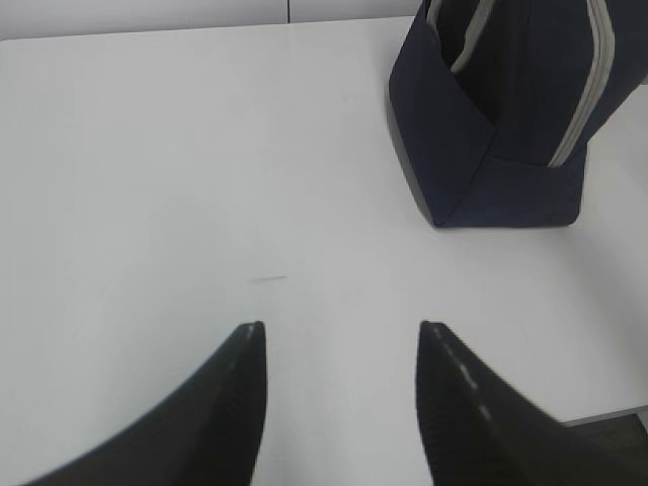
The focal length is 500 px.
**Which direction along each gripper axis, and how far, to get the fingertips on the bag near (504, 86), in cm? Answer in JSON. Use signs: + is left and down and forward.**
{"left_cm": -12, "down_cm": -4, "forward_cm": 27}

